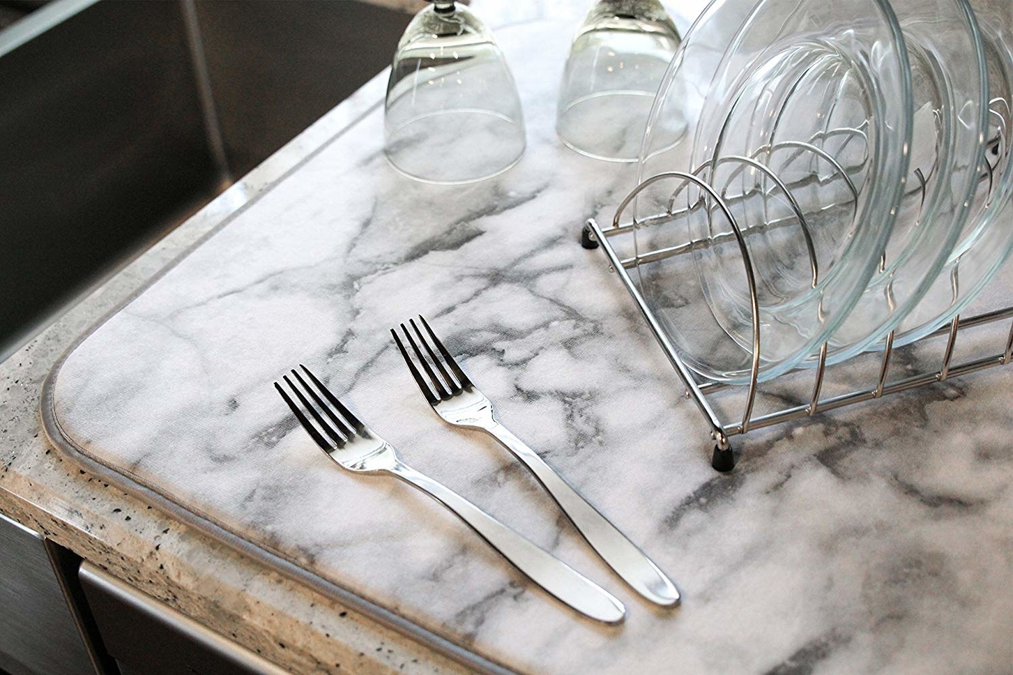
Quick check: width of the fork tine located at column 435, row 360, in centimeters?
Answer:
0.3cm
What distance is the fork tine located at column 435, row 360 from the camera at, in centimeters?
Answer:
69.0cm
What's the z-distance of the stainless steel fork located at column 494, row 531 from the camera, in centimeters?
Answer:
61.2cm
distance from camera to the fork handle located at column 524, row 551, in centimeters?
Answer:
60.5cm
